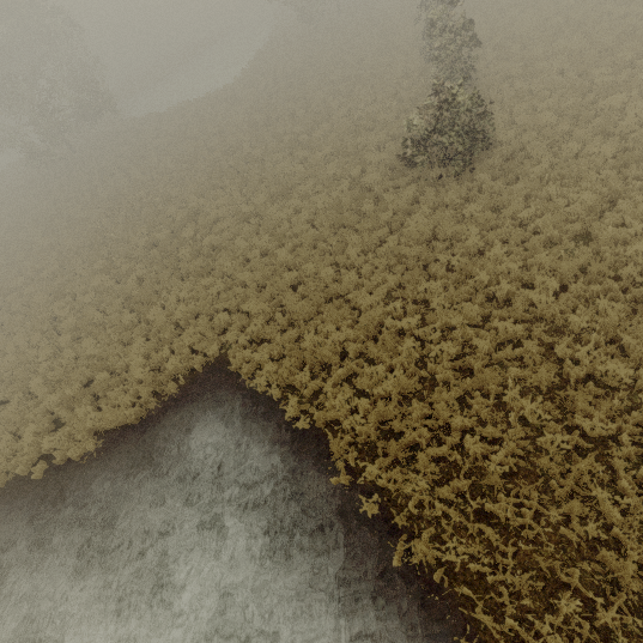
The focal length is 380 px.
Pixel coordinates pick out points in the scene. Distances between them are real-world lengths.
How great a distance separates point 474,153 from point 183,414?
13384mm

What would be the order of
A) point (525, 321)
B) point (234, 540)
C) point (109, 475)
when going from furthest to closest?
1. point (109, 475)
2. point (525, 321)
3. point (234, 540)

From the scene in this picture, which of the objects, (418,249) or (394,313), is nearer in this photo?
(394,313)

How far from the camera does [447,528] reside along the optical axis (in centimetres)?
700

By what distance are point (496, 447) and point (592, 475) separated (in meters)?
1.59

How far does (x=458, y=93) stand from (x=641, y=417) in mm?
10659

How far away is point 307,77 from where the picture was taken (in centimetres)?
2912

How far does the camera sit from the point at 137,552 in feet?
29.0

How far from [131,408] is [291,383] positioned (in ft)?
16.5

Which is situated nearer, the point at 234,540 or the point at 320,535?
the point at 320,535

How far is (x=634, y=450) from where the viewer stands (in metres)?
6.86

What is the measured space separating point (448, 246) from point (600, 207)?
397 cm

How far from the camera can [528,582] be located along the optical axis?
19.2ft

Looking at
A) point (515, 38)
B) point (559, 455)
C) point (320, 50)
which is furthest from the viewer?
point (320, 50)

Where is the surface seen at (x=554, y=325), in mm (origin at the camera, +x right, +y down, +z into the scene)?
(5506, 87, 9203)

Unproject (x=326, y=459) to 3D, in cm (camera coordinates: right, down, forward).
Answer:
(10, 318, 880)

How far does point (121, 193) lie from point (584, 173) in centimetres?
2602

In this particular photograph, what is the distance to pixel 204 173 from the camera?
23.4 meters

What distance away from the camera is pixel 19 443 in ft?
38.4

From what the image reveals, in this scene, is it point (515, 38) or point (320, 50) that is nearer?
point (515, 38)

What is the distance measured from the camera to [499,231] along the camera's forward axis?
1145 centimetres
